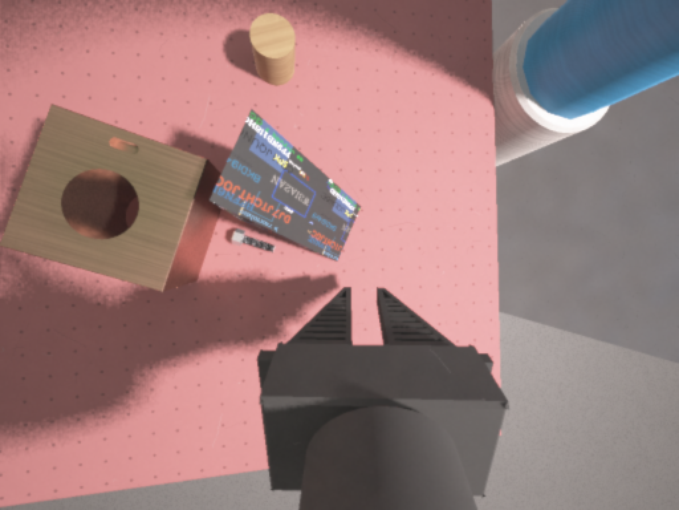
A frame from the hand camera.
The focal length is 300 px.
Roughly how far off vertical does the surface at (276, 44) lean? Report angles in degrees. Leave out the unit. 90
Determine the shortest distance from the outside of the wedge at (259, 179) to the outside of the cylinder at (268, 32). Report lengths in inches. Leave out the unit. 2.0
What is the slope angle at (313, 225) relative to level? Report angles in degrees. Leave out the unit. 47
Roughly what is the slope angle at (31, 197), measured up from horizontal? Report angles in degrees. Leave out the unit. 0
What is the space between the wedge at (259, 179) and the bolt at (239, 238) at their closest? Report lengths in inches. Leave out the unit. 0.2
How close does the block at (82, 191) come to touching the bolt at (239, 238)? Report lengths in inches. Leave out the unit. 0.5
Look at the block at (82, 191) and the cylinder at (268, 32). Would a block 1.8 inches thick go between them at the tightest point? yes
